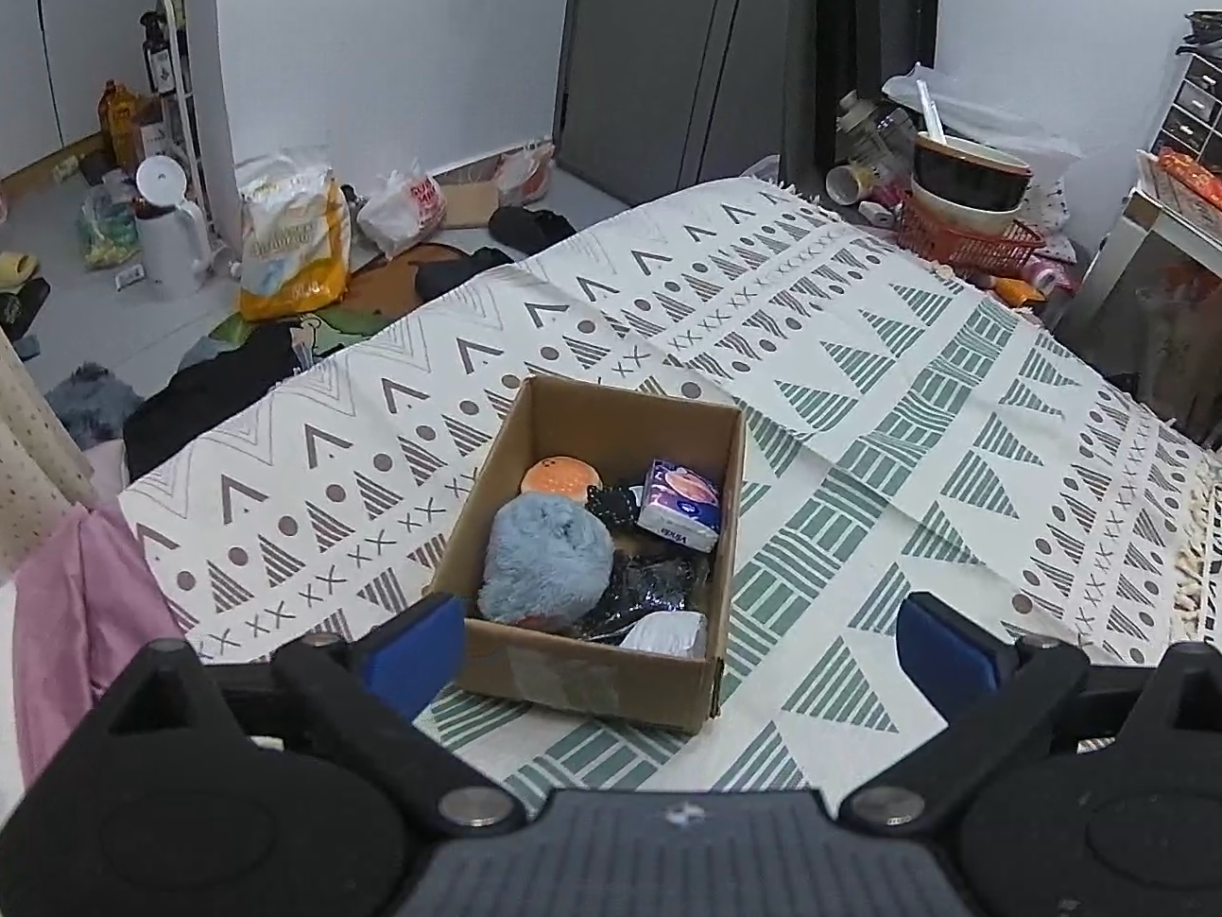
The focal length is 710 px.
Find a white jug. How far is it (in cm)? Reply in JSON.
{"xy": [172, 226], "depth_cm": 109.9}
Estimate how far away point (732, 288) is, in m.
0.724
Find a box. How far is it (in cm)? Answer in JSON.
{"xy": [619, 430], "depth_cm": 48.6}
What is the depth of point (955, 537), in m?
0.519
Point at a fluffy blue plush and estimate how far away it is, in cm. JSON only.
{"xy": [550, 550], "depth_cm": 38.5}
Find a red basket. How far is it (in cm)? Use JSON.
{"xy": [934, 238], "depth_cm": 82.4}
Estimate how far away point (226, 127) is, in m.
1.055
